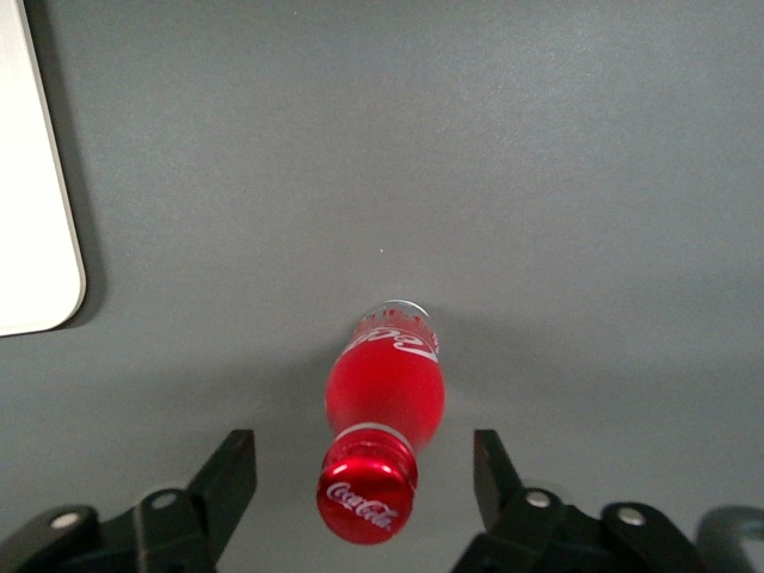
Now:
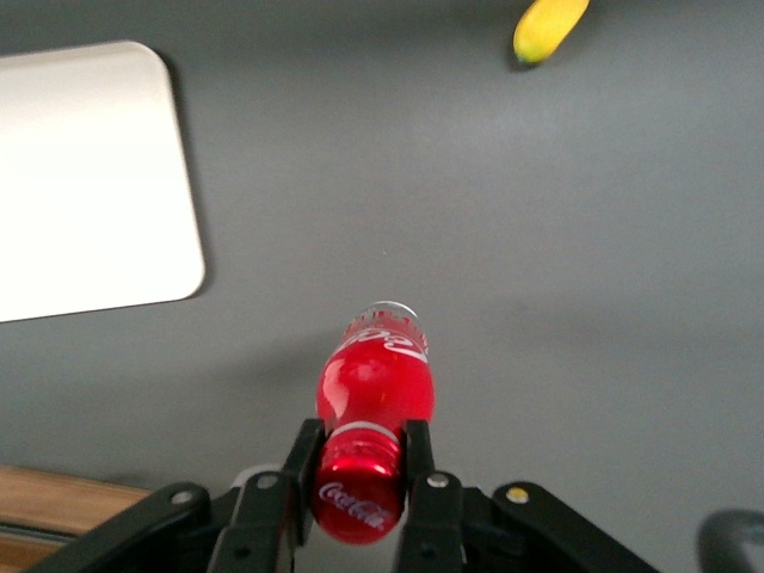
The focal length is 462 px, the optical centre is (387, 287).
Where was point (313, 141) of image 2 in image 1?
[260, 65]
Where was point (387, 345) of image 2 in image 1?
moved
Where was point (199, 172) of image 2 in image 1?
[76, 123]
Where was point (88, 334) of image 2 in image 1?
out of view
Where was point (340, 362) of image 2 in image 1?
moved
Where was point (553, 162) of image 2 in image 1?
[673, 90]
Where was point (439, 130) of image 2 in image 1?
[474, 40]
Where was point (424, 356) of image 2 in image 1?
moved
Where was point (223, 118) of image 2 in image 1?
[112, 32]
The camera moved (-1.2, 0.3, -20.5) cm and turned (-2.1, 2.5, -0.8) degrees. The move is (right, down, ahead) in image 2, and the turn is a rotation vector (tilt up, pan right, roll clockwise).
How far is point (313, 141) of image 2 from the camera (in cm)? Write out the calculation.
Same point in image 1: (260, 65)
Lens distortion: small
Corrected for the turn = (260, 65) rotated by (2.1, -2.5, 0.8) degrees = (239, 39)
Parallax in y = 39 - 141 = -102 px
Pixels from centre = 39 - 287 = -248 px
Depth = (focal length * move down - pixels from centre * move ahead) / parallax = (462 * 0.3 - (-248) * (-20.5)) / (-102) = (138.6 - 5084) / (-102) = -4945.4 / (-102) = 48.5 cm
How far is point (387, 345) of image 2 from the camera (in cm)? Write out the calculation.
Same point in image 1: it moved, so can't triangulate
Depth: about 17.8 cm
